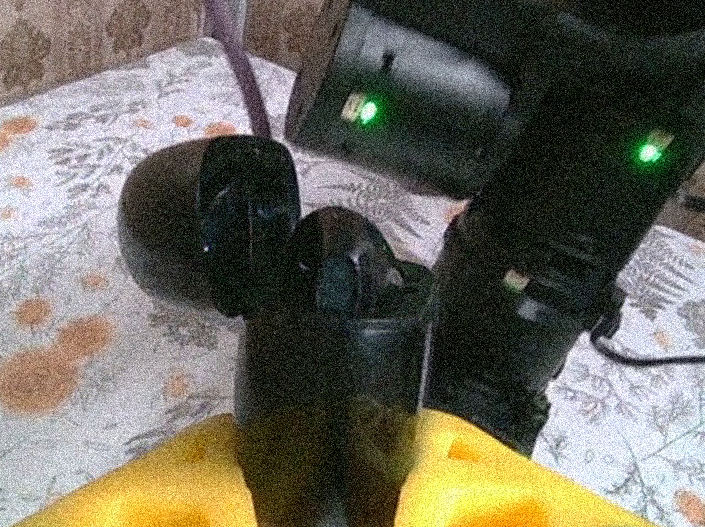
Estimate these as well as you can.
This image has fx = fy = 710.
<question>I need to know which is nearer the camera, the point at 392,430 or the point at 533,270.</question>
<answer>It looks like the point at 392,430 is nearer.</answer>
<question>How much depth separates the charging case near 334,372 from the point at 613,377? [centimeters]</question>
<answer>The point at 613,377 sits 41.7cm further back.</answer>
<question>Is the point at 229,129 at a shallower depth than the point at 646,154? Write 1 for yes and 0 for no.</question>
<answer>0</answer>
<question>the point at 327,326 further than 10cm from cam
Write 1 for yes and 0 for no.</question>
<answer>0</answer>
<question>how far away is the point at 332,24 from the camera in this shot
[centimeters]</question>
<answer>It's 20.1cm away.</answer>
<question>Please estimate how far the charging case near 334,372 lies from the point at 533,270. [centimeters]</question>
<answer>Straight line: 17.0cm.</answer>
